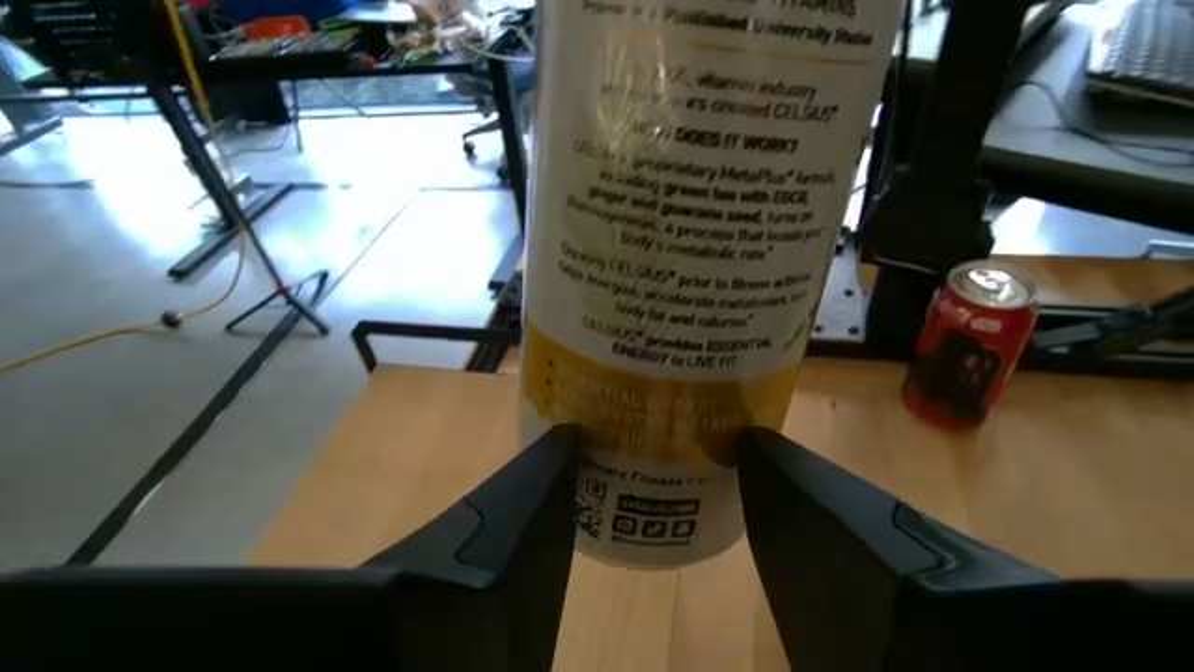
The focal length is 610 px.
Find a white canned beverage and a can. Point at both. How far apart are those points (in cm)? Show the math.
White canned beverage: pixel (711, 94), depth: about 8.1 cm
Can: pixel (980, 318), depth: about 39.6 cm
Gap across the image: about 23.6 cm
Depth gap = 39.6 - 8.1 = 31.5 cm
Straight-line distance = sqrt(gap across the image^2 + depth gap^2) = sqrt(23.6^2 + 31.5^2) = 39.4 cm
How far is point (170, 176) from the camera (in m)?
3.075
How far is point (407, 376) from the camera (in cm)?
35.6
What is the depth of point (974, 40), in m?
0.354
